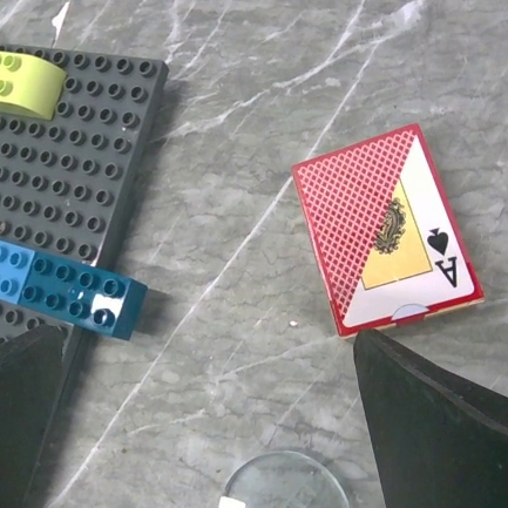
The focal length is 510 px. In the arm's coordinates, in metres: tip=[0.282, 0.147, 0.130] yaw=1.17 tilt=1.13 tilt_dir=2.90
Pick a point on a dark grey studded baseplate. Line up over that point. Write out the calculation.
Dark grey studded baseplate: pixel (45, 171)
Where the gripper would land: (290, 362)
Gap right in the picture ≈ -0.141 m
Gap up in the picture ≈ 0.116 m
Picture right, in the arm's axes = (cos(yaw), sin(yaw)) = (cos(1.17), sin(1.17)) = (0.390, 0.921)
Picture up, in the arm's axes = (-sin(yaw), cos(yaw)) = (-0.921, 0.390)
Move = gap right × picture right + gap up × picture up = -0.141 × (0.390, 0.921) + 0.116 × (-0.921, 0.390) = (-0.162, -0.085) m
New position = tip + move = (0.282, 0.147) + (-0.162, -0.085) = (0.120, 0.062) m
Distance to move = √((-0.162)² + (-0.085)²) = 0.183 m
Lined up to begin with (within 0.02 m)? 0.183 ≥ 0.02, so no
